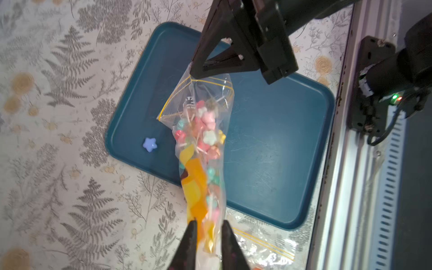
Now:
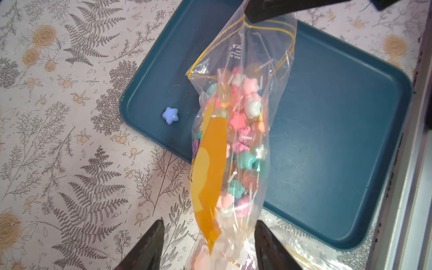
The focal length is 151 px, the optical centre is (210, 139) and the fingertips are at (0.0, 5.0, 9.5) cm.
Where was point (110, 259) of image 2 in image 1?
[113, 269]
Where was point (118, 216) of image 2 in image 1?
[115, 234]
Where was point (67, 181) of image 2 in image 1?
[66, 212]
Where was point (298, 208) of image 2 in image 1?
[258, 203]
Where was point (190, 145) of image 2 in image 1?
[169, 167]
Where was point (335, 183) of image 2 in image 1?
[284, 180]
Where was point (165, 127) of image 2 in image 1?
[146, 154]
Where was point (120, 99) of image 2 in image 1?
[104, 135]
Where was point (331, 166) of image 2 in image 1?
[281, 167]
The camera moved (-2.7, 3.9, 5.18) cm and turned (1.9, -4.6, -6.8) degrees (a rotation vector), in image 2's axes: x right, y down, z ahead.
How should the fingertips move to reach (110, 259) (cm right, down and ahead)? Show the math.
Same point in image 1: (113, 269)
Lens distortion: small
Corrected for the turn = (113, 269) rotated by (-1.9, 4.6, 6.8) degrees = (113, 259)
Parallax in x = 113 - 110 = 3 px, too small to triangulate
Depth by eye ≈ 20.3 cm
Right of the camera ≈ -13.6 cm
Down from the camera ≈ 15.2 cm
Offset = (right, down, depth) - fingertips = (-13.6, 15.2, 20.3) - (0.0, 5.0, 9.5) = (-13.6, 10.2, 10.8) cm
Between the fingers? no
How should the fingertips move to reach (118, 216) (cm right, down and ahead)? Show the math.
Same point in image 1: (115, 234)
Lens distortion: small
Corrected for the turn = (115, 234) rotated by (-1.9, 4.6, 6.8) degrees = (119, 225)
Parallax in y = 225 - 216 = 9 px, too small to triangulate
Depth by eye ≈ 21.1 cm
Right of the camera ≈ -13.0 cm
Down from the camera ≈ 10.1 cm
Offset = (right, down, depth) - fingertips = (-13.0, 10.1, 21.1) - (0.0, 5.0, 9.5) = (-13.0, 5.1, 11.6) cm
Between the fingers? no
